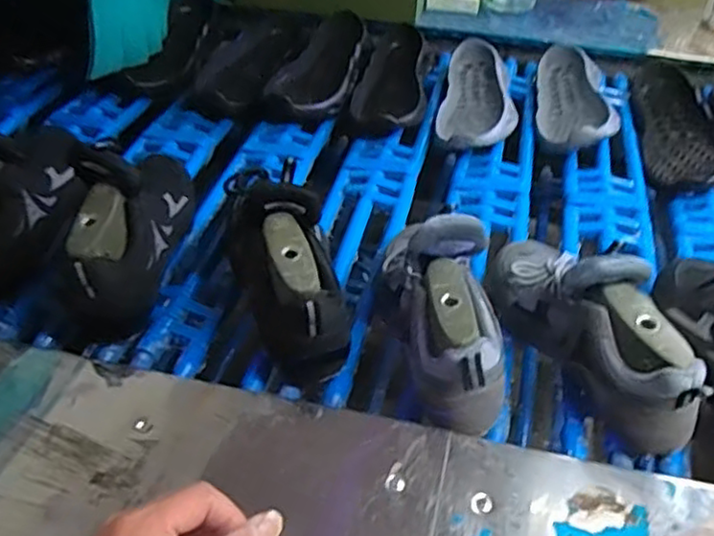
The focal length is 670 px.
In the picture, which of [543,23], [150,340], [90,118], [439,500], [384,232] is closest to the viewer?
[439,500]

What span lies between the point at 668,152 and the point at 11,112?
0.90 meters

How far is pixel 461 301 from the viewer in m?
0.52

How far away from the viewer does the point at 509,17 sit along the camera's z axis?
1192 millimetres

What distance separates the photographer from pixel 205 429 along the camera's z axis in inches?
20.47

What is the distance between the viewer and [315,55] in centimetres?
100.6

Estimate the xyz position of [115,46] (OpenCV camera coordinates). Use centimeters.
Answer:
(-32.6, -30.0, 90.6)

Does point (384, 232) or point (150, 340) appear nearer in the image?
point (150, 340)

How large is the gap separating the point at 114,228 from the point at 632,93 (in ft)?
2.58

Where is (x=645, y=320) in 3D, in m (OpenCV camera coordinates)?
(0.222, 0.040, 0.505)

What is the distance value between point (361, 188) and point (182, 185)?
0.21 metres

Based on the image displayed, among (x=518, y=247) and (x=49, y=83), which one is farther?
(x=49, y=83)

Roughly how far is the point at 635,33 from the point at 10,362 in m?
1.03

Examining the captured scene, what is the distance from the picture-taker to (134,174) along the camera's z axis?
62.7cm

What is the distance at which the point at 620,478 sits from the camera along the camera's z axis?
491 millimetres

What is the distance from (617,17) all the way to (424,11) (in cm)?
33.8

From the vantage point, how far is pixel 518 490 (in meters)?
0.48

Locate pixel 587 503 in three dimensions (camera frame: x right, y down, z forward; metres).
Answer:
(0.165, 0.168, 0.474)

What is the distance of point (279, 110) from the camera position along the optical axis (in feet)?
2.89

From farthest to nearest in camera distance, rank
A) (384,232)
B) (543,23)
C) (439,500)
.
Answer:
(543,23), (384,232), (439,500)

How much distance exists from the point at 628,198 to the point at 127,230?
22.49 inches

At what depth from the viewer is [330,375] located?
583mm

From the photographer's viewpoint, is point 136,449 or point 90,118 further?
point 90,118
